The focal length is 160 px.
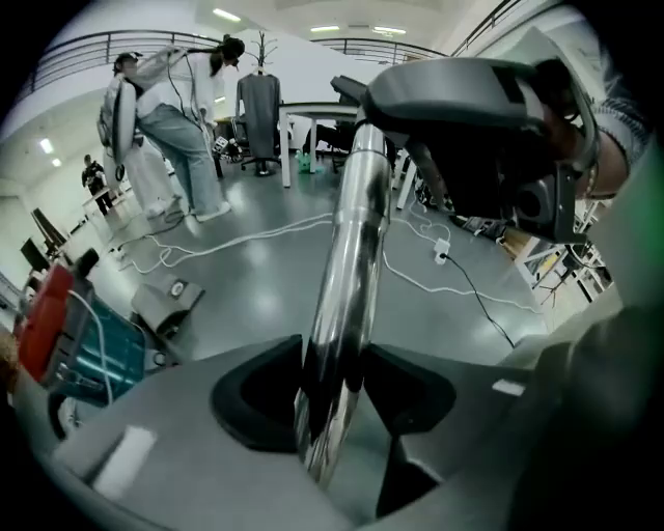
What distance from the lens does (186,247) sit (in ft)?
2.381

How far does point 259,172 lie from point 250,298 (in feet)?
6.121

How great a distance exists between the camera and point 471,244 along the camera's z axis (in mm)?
1015

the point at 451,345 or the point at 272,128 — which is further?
the point at 272,128

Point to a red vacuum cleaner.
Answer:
(47, 322)

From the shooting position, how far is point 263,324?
49.4 cm

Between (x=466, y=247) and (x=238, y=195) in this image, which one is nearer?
(x=466, y=247)

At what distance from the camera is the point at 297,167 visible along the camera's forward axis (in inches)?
84.47

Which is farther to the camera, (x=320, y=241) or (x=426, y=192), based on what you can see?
(x=426, y=192)

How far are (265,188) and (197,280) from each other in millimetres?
1175

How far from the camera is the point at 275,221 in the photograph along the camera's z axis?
37.65 inches

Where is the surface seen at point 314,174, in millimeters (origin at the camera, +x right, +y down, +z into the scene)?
(-217, -1140, 1869)

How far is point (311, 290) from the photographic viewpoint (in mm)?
608

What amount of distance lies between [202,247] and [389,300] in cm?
99.9

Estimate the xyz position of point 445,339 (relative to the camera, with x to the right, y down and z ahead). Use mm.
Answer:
(431, 293, 479)

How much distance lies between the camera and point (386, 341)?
0.478 m

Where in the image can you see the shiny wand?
[353,238]

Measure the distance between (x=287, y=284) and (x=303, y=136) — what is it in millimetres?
4188

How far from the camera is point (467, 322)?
1.738 feet

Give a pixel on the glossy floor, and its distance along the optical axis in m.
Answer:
(258, 285), 0.603 m
